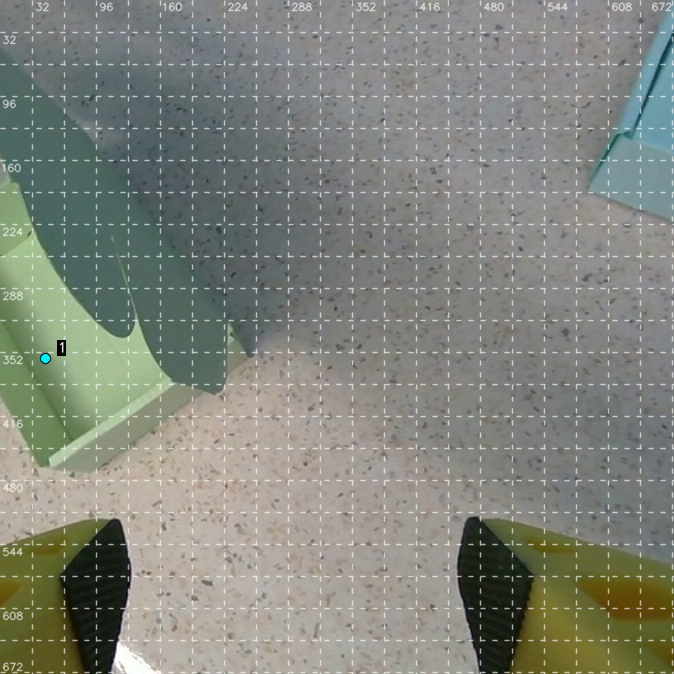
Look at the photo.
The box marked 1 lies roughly 25.1 cm from the fingertips.
